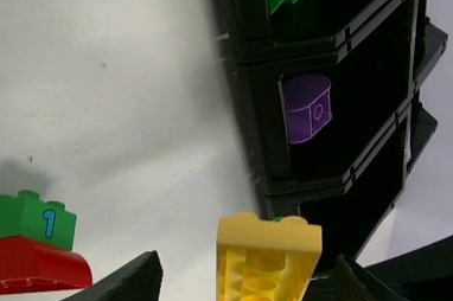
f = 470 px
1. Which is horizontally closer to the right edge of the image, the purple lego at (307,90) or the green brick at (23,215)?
the purple lego
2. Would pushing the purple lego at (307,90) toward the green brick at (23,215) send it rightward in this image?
no
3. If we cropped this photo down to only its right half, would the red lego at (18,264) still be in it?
no
